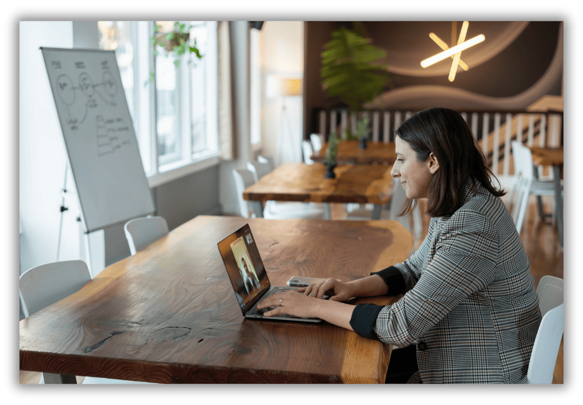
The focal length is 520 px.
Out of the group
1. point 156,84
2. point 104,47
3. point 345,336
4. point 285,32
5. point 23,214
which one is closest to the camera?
point 345,336

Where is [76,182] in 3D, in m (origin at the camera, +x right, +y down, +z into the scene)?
(-1.18, -0.11, 2.85)

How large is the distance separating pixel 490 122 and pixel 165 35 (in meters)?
5.92

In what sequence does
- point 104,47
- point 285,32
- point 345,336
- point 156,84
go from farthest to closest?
point 285,32 → point 156,84 → point 104,47 → point 345,336

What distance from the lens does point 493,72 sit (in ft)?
27.2

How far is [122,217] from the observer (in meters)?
3.24

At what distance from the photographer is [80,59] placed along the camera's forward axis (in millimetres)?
2980

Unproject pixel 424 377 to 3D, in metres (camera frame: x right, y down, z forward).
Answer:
(0.34, 0.45, 1.33)

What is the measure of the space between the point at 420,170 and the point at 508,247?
28 centimetres

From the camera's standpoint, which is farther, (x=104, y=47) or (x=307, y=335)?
(x=104, y=47)

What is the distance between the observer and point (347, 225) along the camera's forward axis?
242cm

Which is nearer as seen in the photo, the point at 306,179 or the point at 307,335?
the point at 307,335

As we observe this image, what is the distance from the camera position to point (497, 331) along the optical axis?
1.28 meters

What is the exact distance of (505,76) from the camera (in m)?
8.27

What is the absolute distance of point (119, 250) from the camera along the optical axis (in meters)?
3.85

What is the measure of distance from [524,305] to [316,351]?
0.55 meters

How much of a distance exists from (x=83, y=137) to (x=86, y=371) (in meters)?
2.09

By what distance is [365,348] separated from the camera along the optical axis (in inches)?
46.1

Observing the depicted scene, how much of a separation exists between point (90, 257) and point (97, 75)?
108cm

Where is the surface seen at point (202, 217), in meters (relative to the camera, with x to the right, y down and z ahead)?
(-0.44, 0.07, 2.59)

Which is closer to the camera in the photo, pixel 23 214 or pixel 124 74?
pixel 23 214

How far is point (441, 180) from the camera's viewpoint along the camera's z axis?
1.28 metres

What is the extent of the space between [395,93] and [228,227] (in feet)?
22.3
